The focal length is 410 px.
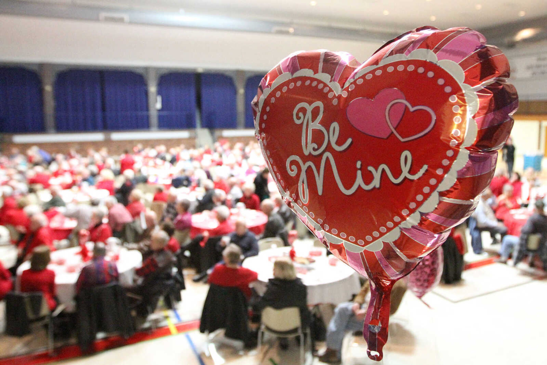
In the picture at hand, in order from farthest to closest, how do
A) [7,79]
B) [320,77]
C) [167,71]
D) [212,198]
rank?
[167,71] → [7,79] → [212,198] → [320,77]

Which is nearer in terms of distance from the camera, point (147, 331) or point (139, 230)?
point (147, 331)

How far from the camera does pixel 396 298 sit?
3523mm

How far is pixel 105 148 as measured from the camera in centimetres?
1583

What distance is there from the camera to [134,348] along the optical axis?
13.3ft

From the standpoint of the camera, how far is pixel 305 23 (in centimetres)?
1256

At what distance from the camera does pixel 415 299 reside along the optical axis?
4980mm

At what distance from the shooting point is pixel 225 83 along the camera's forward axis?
1903 cm

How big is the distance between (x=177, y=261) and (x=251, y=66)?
1173 centimetres

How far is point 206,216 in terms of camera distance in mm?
6363

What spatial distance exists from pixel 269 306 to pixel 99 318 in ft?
5.56

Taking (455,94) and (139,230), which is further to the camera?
(139,230)

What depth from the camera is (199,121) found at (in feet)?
62.2

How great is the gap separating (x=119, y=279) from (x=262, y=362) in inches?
65.3

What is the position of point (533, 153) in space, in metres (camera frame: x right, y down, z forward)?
(8.30, -0.93, 13.02)

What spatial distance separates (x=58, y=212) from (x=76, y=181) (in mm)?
2803

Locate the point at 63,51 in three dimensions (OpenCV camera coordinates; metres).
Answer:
(-6.17, -3.86, 12.00)

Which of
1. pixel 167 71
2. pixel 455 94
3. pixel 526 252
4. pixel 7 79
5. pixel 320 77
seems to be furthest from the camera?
pixel 167 71

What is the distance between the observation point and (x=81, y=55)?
12492 mm

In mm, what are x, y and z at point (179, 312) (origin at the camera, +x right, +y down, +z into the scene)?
(-1101, 1524, 4805)

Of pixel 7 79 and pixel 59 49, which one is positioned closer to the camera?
pixel 59 49

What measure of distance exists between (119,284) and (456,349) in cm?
333

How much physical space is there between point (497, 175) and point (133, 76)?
1447 cm
